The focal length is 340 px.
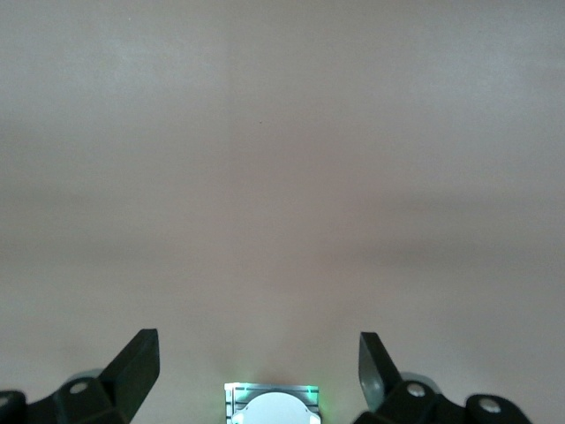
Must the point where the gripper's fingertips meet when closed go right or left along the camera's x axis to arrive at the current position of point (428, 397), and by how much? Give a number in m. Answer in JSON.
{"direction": "right", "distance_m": 0.054}

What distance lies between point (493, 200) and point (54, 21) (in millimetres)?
771

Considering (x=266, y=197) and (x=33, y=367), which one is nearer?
(x=266, y=197)

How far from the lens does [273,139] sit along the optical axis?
22.34 inches

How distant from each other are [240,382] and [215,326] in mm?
142

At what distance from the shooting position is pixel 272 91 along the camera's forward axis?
0.547 meters

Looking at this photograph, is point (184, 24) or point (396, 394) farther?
point (184, 24)

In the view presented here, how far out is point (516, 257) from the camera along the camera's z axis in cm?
61.9

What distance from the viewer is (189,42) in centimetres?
52.8

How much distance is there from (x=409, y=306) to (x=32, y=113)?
2.447 feet

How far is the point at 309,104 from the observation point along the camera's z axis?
551mm

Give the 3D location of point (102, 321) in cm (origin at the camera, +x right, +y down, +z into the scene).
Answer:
(-35.9, 21.3, 66.9)

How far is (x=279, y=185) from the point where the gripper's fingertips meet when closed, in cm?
43.9

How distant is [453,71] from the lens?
0.534 meters

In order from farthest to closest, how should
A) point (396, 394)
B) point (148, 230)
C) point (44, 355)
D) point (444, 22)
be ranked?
point (44, 355), point (148, 230), point (444, 22), point (396, 394)

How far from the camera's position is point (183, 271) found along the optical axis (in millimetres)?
637

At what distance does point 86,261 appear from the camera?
635mm

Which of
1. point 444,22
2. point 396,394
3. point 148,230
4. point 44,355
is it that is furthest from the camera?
point 44,355

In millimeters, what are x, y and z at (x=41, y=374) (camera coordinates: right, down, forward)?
(-508, 335, 706)

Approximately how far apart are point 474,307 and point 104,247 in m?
0.705

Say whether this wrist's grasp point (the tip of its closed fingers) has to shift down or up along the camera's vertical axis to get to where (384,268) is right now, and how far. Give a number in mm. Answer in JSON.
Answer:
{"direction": "down", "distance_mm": 41}

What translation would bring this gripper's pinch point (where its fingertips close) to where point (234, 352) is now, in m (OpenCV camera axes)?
(-0.090, 0.219, 0.520)

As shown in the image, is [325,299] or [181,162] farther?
[325,299]

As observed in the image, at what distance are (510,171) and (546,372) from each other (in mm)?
434

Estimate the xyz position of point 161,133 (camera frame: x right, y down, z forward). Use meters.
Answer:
(-0.205, -0.133, 0.568)

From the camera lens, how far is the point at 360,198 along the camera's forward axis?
59.3 cm

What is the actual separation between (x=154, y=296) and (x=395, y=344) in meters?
0.479
